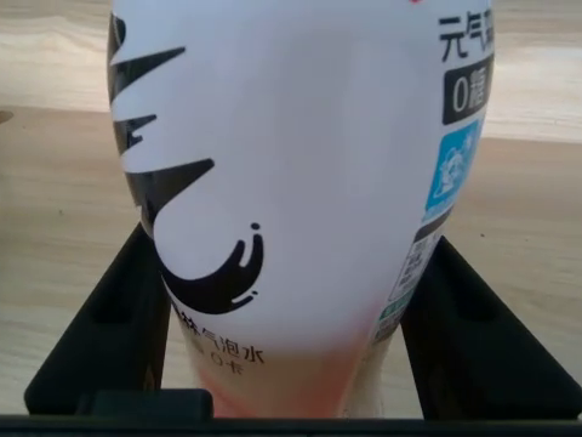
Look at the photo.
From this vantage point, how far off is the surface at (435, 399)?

About 8.8 centimeters.

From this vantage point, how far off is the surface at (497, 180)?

About 38.2 centimeters.

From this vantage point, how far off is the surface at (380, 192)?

About 6.7 centimeters.

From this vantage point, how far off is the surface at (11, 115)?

About 47.4 centimeters.

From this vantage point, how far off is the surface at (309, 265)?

About 7.2 centimeters.

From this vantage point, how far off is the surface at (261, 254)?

About 7.1 centimeters.

